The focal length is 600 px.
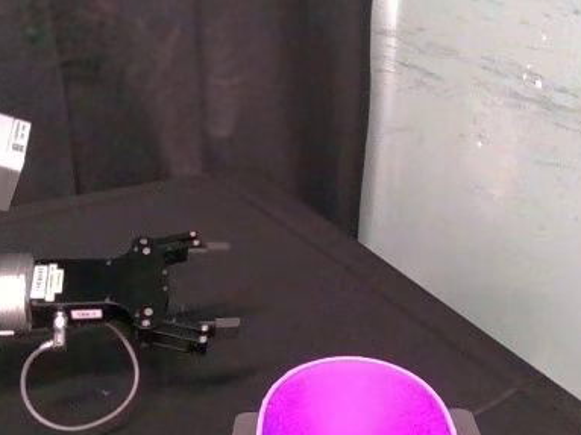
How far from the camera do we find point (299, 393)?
161 millimetres

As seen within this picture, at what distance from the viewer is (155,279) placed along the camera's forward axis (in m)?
0.461

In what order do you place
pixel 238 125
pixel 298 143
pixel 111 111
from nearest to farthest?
pixel 111 111, pixel 238 125, pixel 298 143

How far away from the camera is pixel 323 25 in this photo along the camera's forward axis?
0.952 metres

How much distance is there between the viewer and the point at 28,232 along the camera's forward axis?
760mm

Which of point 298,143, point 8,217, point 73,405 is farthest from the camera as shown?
point 298,143

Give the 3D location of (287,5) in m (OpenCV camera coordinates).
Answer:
(-0.004, -0.319, 0.912)

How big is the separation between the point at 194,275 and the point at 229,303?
7.0cm

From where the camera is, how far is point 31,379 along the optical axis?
1.678ft

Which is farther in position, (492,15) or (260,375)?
(492,15)

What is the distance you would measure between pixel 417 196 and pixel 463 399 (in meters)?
0.605

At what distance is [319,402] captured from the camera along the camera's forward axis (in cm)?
16.5

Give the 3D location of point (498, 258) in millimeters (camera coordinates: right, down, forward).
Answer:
(328, 65, 929)

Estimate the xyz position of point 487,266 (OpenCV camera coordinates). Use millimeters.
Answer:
(319, 79, 953)

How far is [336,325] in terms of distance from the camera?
603mm

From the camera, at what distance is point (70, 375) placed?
518mm

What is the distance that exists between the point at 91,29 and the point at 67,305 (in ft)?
1.581

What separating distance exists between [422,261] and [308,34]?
0.455 m

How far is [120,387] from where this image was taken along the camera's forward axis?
1.662 ft

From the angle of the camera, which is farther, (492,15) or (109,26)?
(492,15)

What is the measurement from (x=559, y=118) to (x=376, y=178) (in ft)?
1.433

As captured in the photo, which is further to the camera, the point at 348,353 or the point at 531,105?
the point at 531,105

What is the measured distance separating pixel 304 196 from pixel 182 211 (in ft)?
0.981
